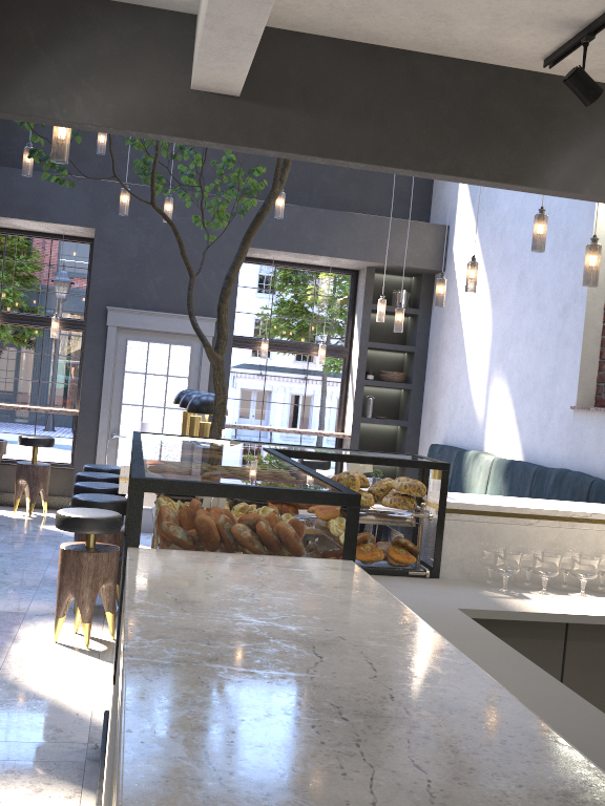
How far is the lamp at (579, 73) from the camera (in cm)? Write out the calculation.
Edge pixels: (582, 42), (599, 98)
Real span ~ 22.2 cm
Span in the image = sqrt((599 - 582)**2 + (98 - 42)**2) = 59 px
Focal length ~ 930 px
Distance = focal length * real span / span in the image = 930 * 22.2 / 59 = 349.9 cm
